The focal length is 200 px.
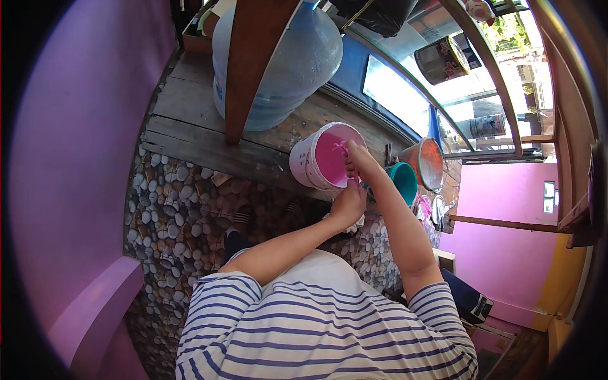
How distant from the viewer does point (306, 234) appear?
37.0cm

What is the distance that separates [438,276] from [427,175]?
0.69 m

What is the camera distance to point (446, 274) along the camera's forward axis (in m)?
1.51

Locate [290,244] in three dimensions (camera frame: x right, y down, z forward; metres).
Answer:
(-0.034, 0.104, 0.357)

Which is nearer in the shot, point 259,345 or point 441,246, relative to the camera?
point 259,345

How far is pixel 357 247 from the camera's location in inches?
65.82

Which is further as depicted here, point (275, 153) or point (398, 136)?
point (398, 136)

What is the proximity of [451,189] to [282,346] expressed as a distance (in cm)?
146.7

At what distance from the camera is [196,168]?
3.696 feet

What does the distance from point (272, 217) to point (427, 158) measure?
1039mm

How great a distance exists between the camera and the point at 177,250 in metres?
1.10

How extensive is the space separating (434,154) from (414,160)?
203 mm

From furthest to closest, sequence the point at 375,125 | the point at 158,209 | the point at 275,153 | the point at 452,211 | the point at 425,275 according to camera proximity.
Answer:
1. the point at 452,211
2. the point at 158,209
3. the point at 375,125
4. the point at 275,153
5. the point at 425,275

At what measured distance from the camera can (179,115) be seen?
479 mm

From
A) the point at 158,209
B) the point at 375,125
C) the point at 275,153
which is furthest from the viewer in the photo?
the point at 158,209

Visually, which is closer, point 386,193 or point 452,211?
point 386,193

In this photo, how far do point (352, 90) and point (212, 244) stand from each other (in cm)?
125.8

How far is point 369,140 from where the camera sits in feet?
2.61

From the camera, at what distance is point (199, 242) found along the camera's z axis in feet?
3.88

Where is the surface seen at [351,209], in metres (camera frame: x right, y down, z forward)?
(0.092, 0.042, 0.403)

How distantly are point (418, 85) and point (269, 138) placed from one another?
1.789ft

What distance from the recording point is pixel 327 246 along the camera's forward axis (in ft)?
5.06

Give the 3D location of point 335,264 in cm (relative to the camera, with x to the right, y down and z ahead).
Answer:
(5.9, 16.0, 39.3)
